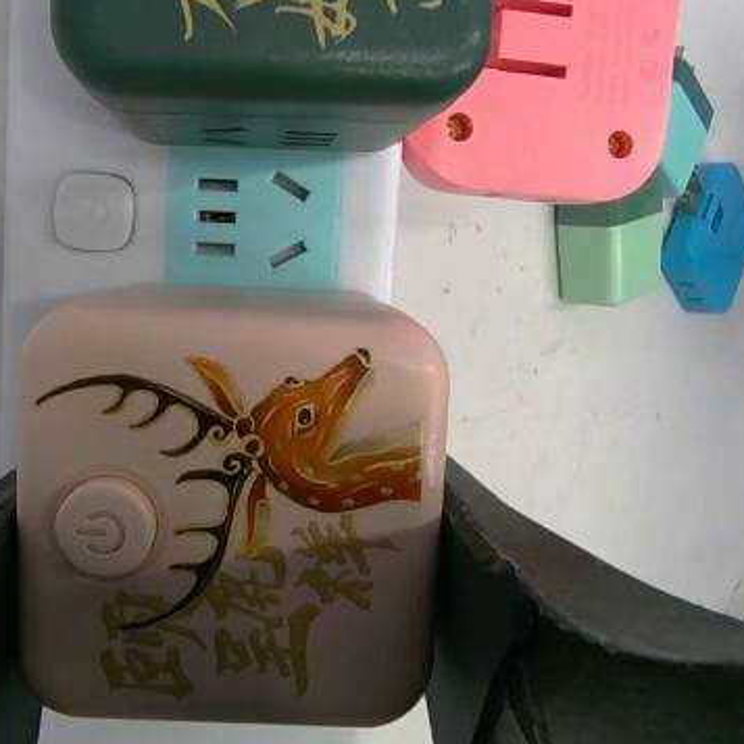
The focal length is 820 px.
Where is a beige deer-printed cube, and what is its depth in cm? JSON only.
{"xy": [234, 449], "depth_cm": 10.0}
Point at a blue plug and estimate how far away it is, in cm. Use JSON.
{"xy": [715, 224], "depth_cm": 38.3}
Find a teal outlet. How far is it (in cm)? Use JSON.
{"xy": [253, 213], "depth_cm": 14.8}
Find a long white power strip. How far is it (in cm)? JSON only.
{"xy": [61, 134], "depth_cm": 14.3}
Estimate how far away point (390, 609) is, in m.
0.08
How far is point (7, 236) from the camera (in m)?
0.14
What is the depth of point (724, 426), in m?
0.45
